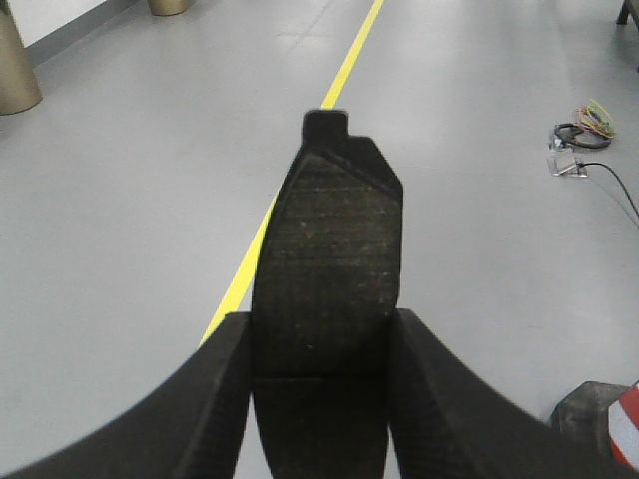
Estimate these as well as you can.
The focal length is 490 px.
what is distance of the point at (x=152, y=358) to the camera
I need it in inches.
around 50.6 in
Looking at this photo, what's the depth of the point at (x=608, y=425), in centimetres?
around 101.6 cm
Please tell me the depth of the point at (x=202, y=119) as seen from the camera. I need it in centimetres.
around 222.3 cm
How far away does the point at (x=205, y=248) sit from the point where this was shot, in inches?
around 62.2 in
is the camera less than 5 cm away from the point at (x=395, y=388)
no
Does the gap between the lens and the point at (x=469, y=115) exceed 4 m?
no
